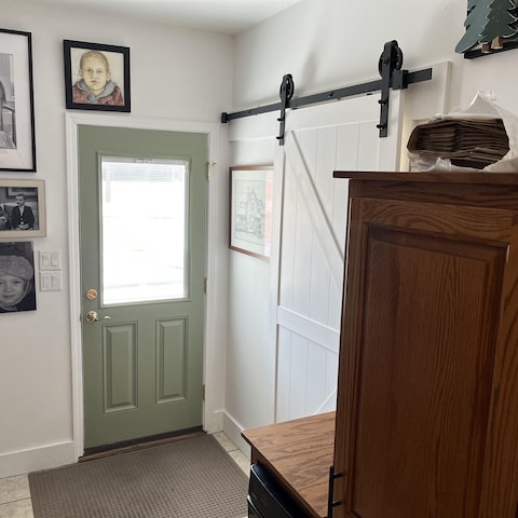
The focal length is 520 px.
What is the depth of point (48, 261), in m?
2.93
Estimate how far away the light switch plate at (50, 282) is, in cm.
295.3
